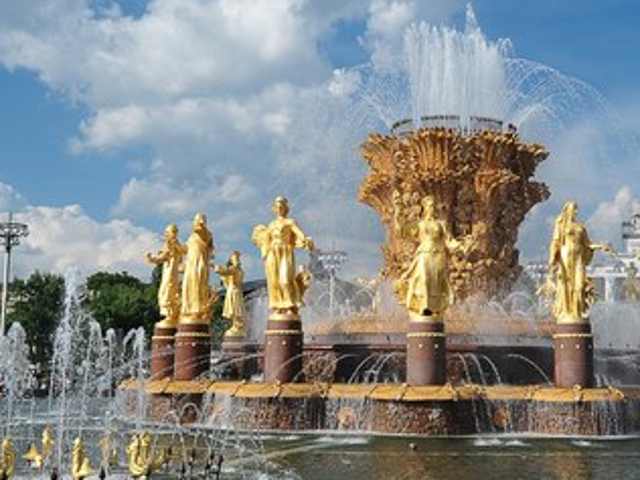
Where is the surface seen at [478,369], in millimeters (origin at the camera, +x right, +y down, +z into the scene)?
(4692, 3836, 29928)

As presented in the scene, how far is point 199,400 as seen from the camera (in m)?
28.8

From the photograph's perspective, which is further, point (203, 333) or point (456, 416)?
point (203, 333)

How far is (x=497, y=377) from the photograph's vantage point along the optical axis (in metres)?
30.1

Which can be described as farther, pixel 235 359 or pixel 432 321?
pixel 235 359

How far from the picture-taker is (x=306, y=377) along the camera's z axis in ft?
100

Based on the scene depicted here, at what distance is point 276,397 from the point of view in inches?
1051

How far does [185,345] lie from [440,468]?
1463cm

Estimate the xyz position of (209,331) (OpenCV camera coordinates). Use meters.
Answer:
(-3.39, 2.83, 32.13)

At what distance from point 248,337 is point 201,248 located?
22.3 feet

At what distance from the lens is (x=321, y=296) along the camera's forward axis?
45.9 metres

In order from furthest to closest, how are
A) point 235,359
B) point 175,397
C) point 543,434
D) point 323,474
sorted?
point 235,359 → point 175,397 → point 543,434 → point 323,474

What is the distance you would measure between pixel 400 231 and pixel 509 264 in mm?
4157

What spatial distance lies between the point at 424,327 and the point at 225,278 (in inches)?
447

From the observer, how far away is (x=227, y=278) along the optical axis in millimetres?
35678

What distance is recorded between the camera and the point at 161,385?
29732mm

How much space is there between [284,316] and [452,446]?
783cm

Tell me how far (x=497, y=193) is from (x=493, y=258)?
225 cm

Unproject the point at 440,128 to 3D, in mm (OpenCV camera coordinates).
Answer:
(4150, -3828, 35038)

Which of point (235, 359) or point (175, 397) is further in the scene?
point (235, 359)

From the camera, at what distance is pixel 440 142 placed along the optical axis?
34818 millimetres

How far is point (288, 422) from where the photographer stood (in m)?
26.5

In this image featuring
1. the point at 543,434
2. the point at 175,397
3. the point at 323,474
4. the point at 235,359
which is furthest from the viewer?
the point at 235,359
